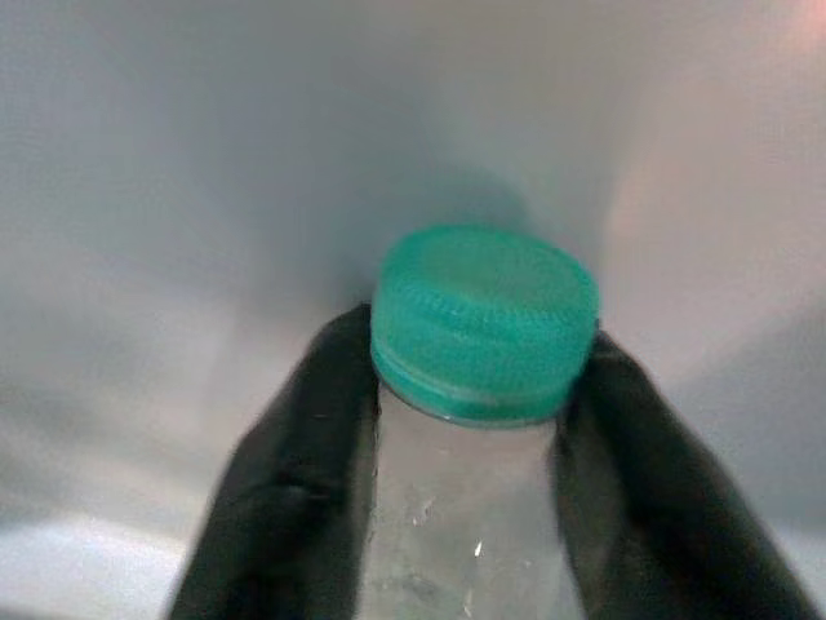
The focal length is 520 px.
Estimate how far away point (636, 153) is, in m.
0.07
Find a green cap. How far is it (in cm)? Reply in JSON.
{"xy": [484, 322], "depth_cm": 6.9}
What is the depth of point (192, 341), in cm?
9.7
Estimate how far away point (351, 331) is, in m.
0.08
